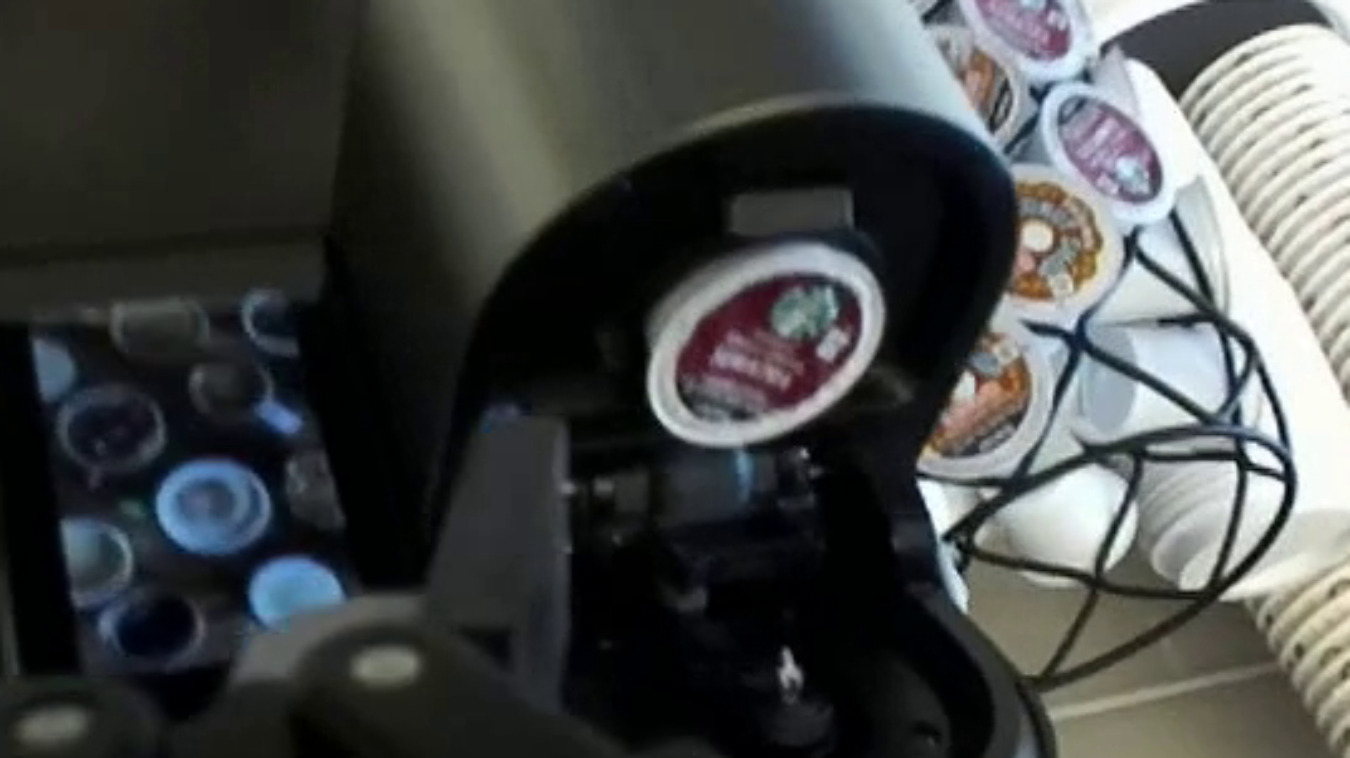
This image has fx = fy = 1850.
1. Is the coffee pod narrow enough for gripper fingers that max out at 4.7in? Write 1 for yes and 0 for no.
1
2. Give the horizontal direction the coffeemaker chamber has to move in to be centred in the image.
left
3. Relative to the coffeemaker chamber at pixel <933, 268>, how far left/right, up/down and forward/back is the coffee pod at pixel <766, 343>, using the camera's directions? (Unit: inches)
1.4in left, 0.6in down, 1.1in back
